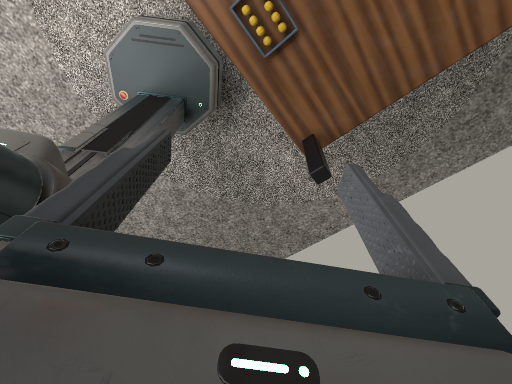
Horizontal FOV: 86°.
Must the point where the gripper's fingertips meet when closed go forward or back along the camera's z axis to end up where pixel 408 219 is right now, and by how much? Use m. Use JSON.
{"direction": "back", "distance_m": 0.066}

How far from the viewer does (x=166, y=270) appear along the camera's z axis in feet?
0.225

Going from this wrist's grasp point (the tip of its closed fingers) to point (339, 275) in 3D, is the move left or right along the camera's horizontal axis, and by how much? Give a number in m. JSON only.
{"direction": "right", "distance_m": 0.022}

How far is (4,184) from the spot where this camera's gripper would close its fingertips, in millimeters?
250

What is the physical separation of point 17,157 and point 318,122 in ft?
2.721

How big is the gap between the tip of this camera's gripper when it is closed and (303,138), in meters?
0.811

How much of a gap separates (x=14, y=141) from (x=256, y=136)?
141.5 cm

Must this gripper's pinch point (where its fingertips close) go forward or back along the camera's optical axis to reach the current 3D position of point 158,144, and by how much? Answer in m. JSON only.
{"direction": "back", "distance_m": 0.035}

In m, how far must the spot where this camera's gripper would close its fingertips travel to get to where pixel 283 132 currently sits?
1.641

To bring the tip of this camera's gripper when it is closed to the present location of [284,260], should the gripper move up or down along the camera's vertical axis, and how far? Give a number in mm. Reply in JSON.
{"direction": "down", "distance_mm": 42}

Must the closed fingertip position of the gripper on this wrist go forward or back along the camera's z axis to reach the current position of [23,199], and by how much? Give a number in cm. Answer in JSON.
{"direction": "forward", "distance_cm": 8.2}

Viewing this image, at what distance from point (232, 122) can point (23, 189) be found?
1.555 meters

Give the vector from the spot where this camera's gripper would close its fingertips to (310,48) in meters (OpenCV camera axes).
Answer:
(0.161, -0.405, 0.617)

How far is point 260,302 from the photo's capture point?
0.065 meters

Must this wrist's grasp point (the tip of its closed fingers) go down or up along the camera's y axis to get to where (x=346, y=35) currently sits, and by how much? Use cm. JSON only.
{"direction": "up", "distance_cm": 43.1}

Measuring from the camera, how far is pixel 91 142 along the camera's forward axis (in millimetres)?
935

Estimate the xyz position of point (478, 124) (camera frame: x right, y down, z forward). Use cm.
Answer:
(137.7, -41.8, 171.3)

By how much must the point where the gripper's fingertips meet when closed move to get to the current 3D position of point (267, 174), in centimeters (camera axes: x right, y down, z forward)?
(8.1, -10.3, 177.1)

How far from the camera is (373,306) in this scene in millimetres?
71

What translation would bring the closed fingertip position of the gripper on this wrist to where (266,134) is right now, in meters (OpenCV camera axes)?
(0.067, -0.354, 1.603)
